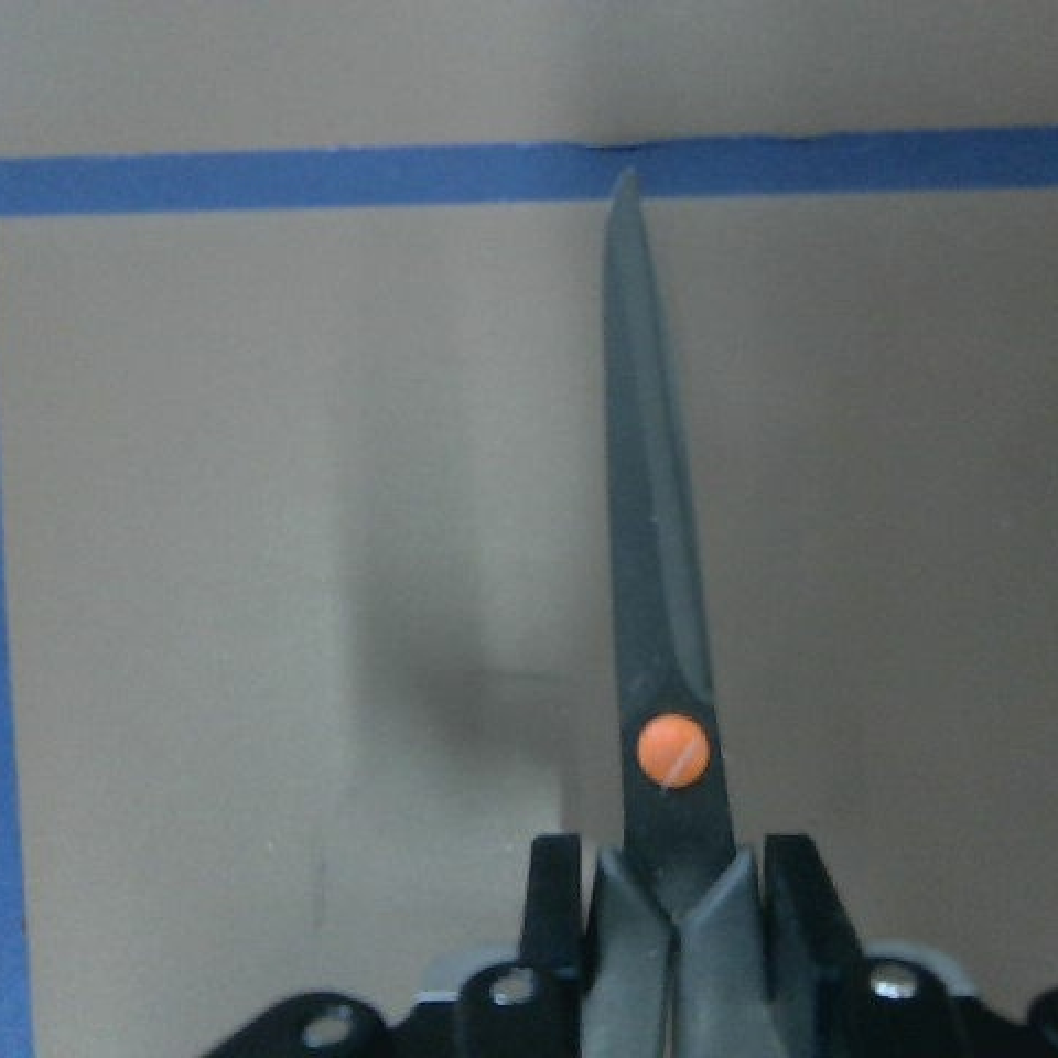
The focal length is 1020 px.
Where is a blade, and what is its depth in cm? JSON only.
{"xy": [677, 827], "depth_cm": 14.4}
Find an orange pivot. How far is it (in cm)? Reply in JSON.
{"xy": [671, 748], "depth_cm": 14.6}
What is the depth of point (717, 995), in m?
0.13
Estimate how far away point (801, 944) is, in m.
0.13
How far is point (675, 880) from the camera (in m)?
0.14
